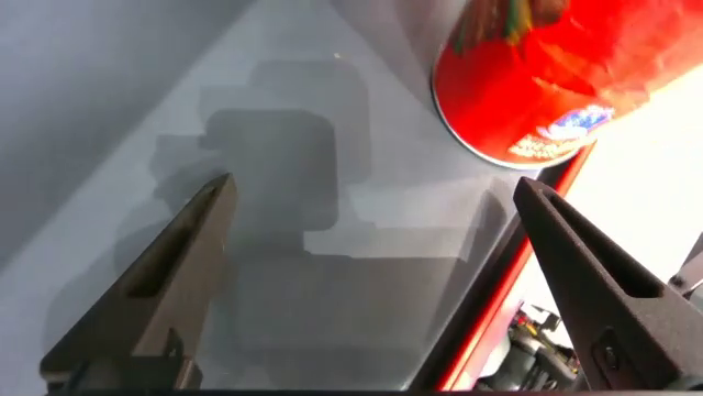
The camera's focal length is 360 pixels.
In this photo, of the spot at pixel (22, 79) and the spot at pixel (501, 97), the more distant one is the spot at pixel (22, 79).
The scene depth at the spot at pixel (342, 119) is 0.140 m.
Along the camera's viewing axis, the spot at pixel (603, 372) is 0.083 m out.
